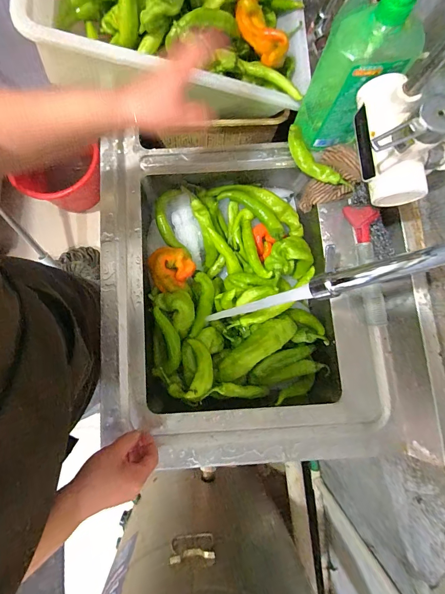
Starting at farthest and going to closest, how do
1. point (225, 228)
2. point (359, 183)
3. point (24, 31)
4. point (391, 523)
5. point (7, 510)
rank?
point (391, 523) → point (225, 228) → point (359, 183) → point (24, 31) → point (7, 510)

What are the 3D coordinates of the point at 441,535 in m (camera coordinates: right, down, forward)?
(0.336, 0.364, 0.599)

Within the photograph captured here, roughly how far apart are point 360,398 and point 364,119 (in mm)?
409

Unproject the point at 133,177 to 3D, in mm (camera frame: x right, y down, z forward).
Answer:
(-159, -214, 542)

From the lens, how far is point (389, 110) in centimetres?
37.0

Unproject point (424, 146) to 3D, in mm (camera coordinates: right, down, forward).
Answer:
(205, -157, 339)

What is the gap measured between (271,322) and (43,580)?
1391mm

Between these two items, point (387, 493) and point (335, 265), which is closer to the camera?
point (335, 265)

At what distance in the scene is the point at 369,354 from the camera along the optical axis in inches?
22.12

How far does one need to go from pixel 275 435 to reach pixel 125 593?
41.9 centimetres

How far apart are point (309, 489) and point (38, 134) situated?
1.322 meters

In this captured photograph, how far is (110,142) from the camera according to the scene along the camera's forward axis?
53.7 cm

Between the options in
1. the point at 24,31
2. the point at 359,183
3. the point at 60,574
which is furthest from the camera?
the point at 60,574

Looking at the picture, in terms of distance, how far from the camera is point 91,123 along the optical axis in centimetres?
33.2

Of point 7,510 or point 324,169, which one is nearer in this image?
point 7,510

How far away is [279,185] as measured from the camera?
2.158ft

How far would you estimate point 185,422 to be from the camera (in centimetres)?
53.5

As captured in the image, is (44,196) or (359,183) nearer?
(359,183)

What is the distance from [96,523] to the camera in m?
1.365

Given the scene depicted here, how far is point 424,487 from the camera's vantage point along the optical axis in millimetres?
617

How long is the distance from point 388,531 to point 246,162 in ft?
2.581

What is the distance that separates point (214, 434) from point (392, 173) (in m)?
0.434

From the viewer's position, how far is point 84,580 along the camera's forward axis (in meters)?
1.258
